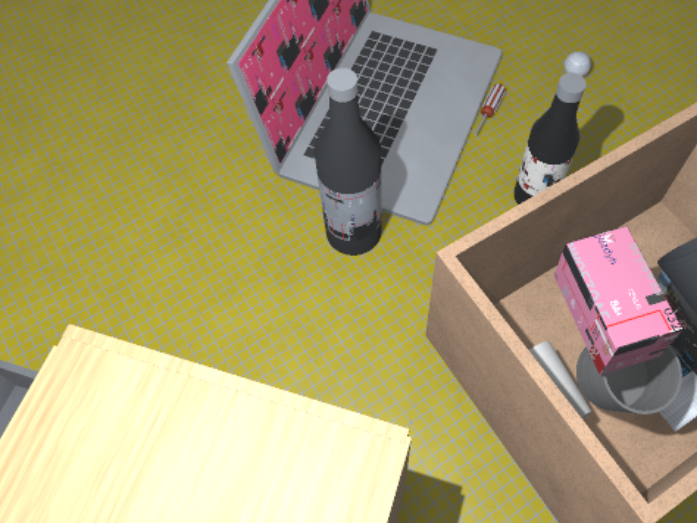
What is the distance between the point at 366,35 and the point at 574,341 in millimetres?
578

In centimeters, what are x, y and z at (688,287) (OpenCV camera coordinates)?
(33.0, 2.5, 67.1)

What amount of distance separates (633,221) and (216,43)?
2.281 ft

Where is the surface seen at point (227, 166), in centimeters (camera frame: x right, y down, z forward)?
(-17.4, -13.6, 102.1)

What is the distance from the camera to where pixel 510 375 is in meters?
0.677

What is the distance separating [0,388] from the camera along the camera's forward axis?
84.3 centimetres

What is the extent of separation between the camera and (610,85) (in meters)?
1.061

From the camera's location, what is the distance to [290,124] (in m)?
0.990

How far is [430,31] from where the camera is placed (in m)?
1.113

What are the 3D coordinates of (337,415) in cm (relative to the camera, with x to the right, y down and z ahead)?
(-0.9, 12.7, 59.1)

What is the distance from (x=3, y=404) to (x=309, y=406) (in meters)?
0.454

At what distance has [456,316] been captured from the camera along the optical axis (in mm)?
737

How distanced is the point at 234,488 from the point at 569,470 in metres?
0.312

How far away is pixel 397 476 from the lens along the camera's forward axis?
1.859 feet

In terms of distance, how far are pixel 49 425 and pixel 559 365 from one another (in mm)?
518

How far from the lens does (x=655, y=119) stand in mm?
1028

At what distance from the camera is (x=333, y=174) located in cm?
78.2
